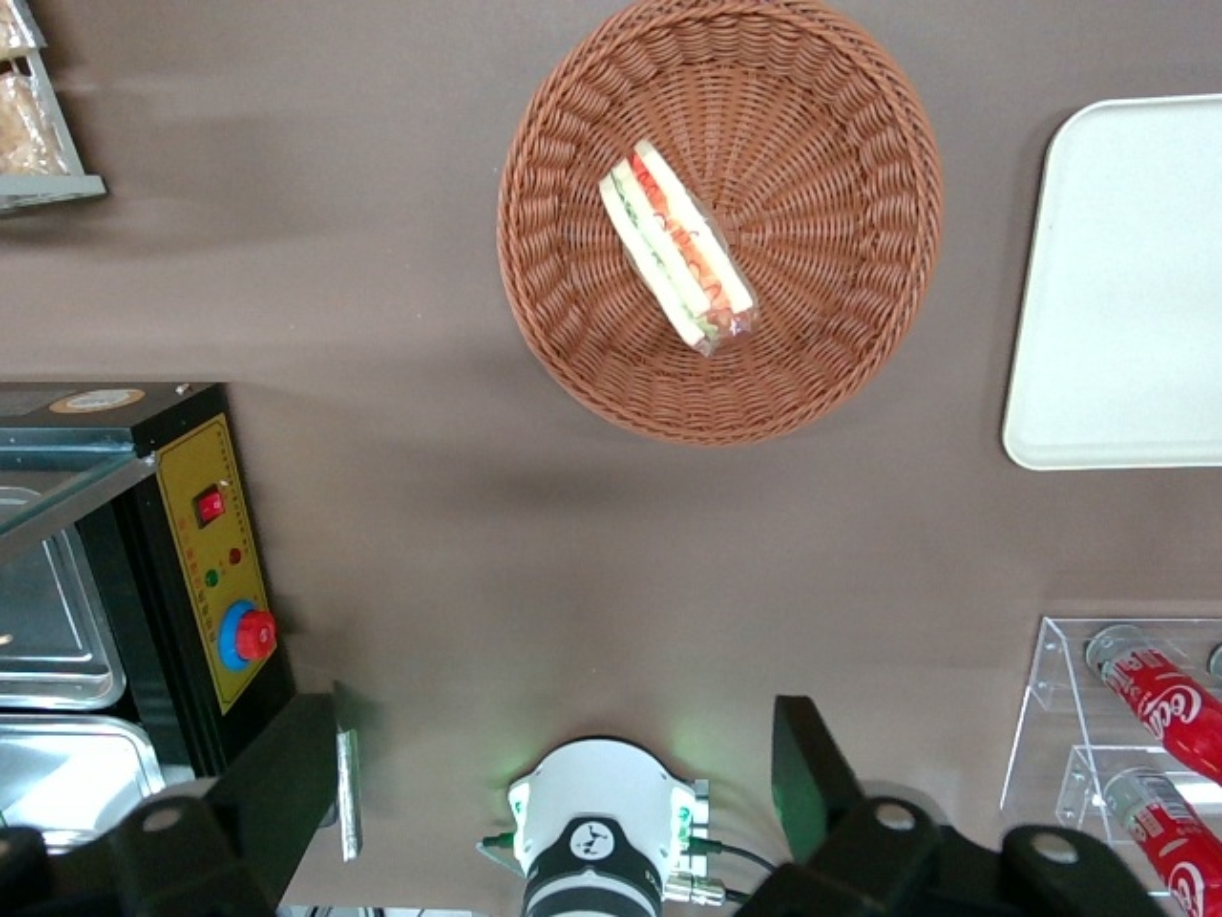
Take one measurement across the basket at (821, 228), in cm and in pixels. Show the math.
Physical size ≈ 28.9 cm
Edge pixels: (499, 222), (940, 222)
Size in the image = 940 − 499 = 441 px
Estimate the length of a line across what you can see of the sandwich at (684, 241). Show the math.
Physical size ≈ 5.1 cm
Edge pixels: (638, 269), (710, 226)
Size in the image = √((710 − 638)² + (269 − 226)²) = 84 px
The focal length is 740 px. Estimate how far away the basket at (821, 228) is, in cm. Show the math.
Depth = focal length × physical size ÷ size in the image = 740 × 28.9 ÷ 441 = 48.5 cm
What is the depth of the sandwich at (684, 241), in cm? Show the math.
Depth = focal length × physical size ÷ size in the image = 740 × 5.1 ÷ 84 = 44.9 cm
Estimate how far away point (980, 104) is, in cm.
50.0
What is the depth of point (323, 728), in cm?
14.2
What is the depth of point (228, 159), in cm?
54.0
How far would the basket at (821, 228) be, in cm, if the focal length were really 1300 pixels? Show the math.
Depth = focal length × physical size ÷ size in the image = 1300 × 28.9 ÷ 441 = 85.2 cm
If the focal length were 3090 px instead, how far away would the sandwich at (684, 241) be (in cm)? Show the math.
Depth = focal length × physical size ÷ size in the image = 3090 × 5.1 ÷ 84 = 187.6 cm
